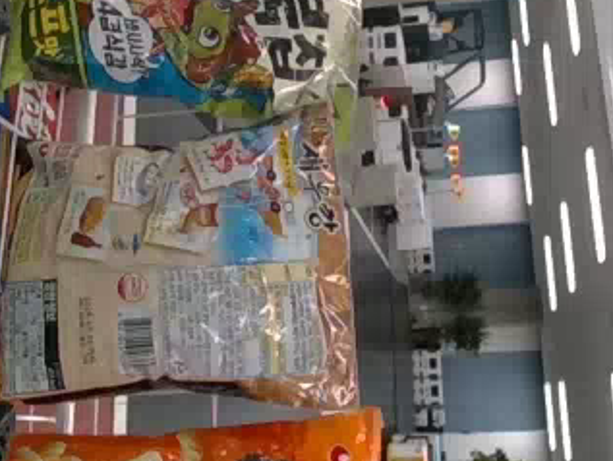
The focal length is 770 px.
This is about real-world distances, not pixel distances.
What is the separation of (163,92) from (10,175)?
0.330ft

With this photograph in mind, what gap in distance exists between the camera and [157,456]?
38.7cm

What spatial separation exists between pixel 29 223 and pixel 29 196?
20 millimetres

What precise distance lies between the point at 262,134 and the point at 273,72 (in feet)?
0.199

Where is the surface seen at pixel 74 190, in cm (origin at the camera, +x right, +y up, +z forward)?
(-12.4, 2.1, 40.7)

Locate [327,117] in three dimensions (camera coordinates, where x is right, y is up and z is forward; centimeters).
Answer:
(1.2, 6.5, 43.5)

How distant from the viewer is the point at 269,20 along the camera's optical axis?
472 mm

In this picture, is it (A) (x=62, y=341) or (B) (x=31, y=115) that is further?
(B) (x=31, y=115)

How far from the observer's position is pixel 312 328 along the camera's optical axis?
40.8cm

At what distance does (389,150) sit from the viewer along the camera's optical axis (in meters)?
6.830

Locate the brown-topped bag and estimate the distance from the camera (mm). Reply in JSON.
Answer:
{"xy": [171, 270], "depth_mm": 391}

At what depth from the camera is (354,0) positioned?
0.524m

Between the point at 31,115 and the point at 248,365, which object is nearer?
the point at 248,365

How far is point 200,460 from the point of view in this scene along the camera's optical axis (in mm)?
392

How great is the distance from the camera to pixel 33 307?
39.8cm

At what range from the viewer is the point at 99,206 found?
399mm

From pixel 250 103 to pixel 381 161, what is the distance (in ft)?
21.040
